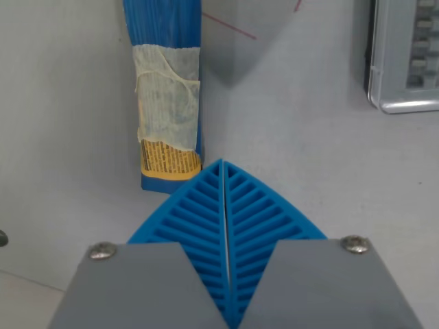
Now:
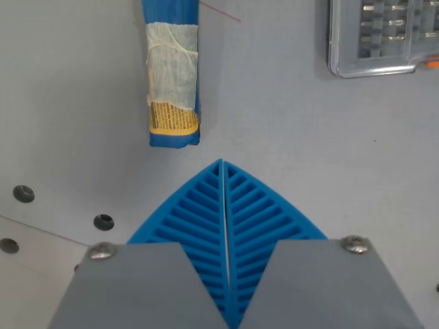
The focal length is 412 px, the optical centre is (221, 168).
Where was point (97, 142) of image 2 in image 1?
[78, 182]
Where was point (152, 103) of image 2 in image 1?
[143, 140]
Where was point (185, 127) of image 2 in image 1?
[184, 171]
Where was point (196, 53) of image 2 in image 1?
[198, 83]
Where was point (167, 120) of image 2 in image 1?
[161, 162]
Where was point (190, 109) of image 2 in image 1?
[190, 150]
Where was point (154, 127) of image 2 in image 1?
[146, 168]
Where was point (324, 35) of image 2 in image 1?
[362, 55]
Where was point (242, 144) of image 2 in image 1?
hidden
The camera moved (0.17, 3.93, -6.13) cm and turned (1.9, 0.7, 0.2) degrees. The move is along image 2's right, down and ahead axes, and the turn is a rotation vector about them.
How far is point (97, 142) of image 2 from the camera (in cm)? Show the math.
In image 1: (78, 182)
Lens distortion: small
Corrected for the turn = (78, 182) rotated by (-1.9, -0.7, -0.2) degrees = (72, 196)
Shift in y = 196 - 142 = 54 px
Pixels from centre = 196 - 168 = 28 px
Depth = (focal length * move down - pixels from centre * move ahead) / shift = (412 * 3.93 - 28 * (-6.13)) / 54 = (1619.16 - (-171.64)) / 54 = 1790.8 / 54 = 33.2 cm
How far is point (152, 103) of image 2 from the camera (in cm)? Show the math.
In image 1: (143, 140)
Lens distortion: small
Corrected for the turn = (143, 140) rotated by (-1.9, -0.7, -0.2) degrees = (138, 154)
Shift in y = 154 - 103 = 51 px
Pixels from centre = 154 - 168 = -14 px
Depth = (focal length * move down - pixels from centre * move ahead) / shift = (412 * 3.93 - (-14) * (-6.13)) / 51 = (1619.16 - 85.82) / 51 = 1533.34 / 51 = 30.1 cm
